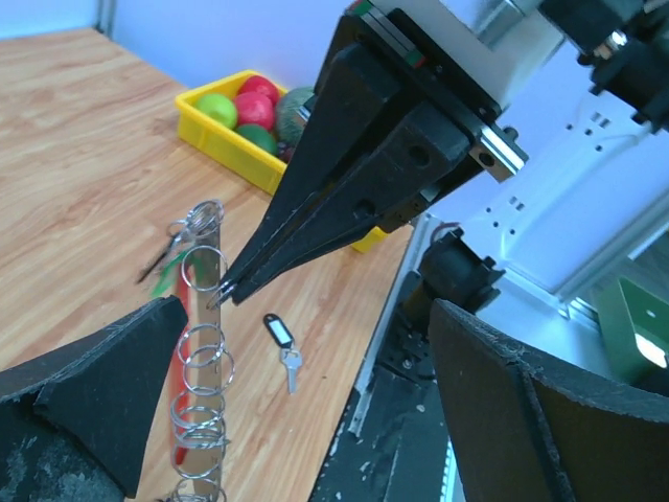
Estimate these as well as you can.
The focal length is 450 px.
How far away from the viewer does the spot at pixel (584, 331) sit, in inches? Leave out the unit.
32.0

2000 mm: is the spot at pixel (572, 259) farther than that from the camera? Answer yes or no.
no

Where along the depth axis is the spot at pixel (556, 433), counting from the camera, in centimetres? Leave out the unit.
7.7

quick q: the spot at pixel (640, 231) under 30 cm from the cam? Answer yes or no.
no

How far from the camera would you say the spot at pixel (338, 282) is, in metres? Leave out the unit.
0.609

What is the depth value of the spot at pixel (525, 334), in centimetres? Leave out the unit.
72.2

